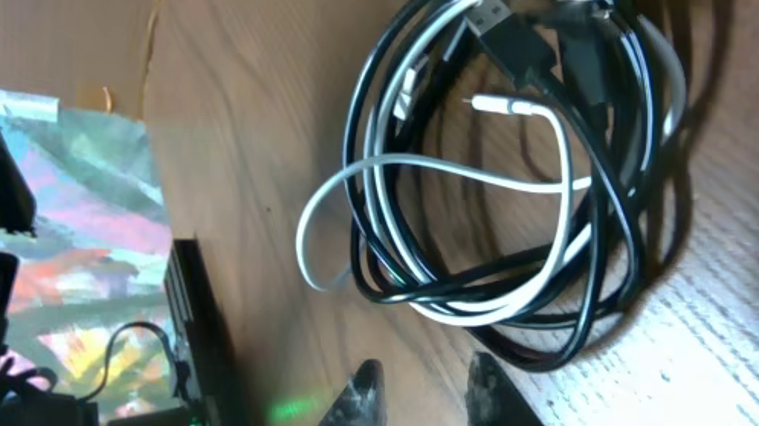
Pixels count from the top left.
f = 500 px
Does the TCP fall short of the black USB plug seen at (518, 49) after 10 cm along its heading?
No.
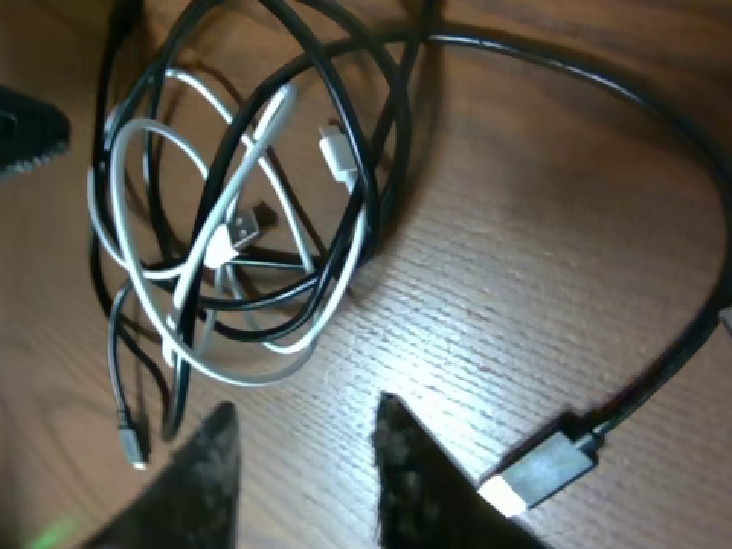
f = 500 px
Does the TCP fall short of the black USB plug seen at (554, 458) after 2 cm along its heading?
Yes.
